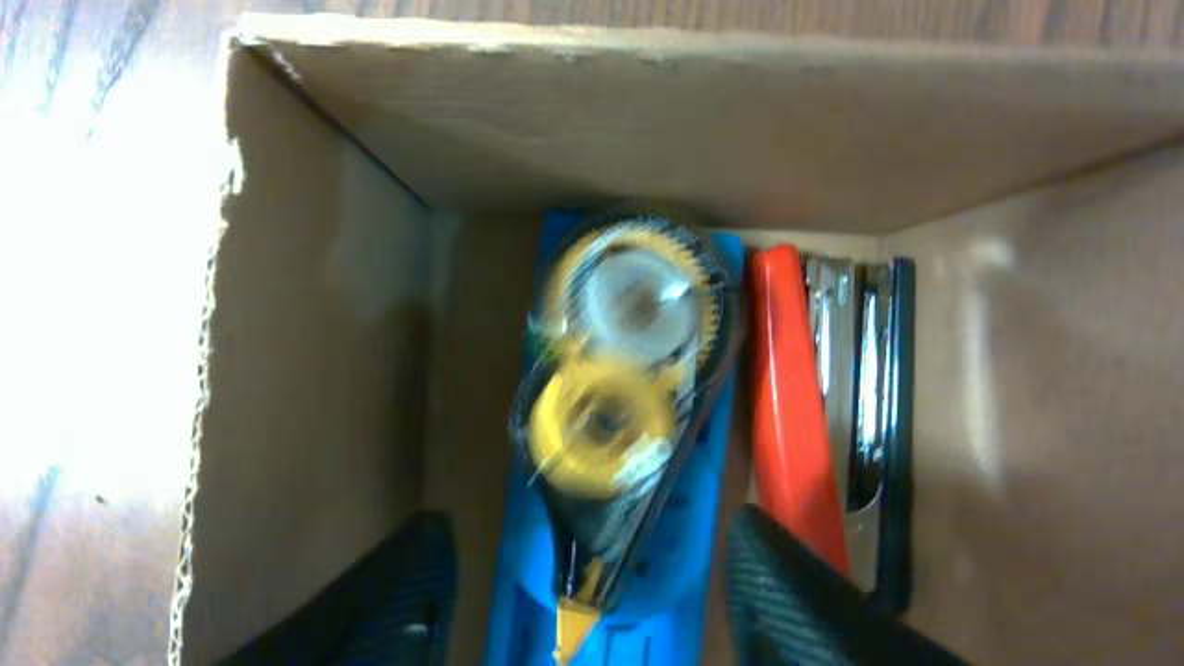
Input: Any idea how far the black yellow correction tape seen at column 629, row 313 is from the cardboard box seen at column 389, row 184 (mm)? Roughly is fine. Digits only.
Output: 60
